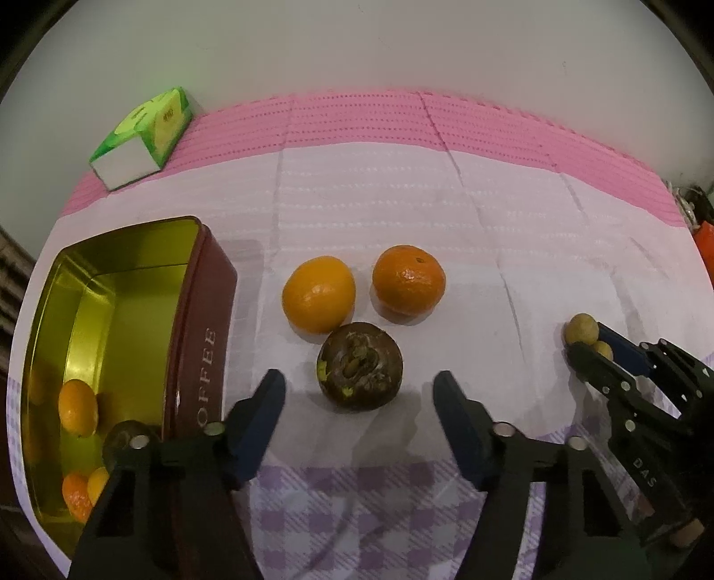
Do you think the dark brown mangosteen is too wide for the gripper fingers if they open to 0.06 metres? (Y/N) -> N
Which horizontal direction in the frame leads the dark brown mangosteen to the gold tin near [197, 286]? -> left
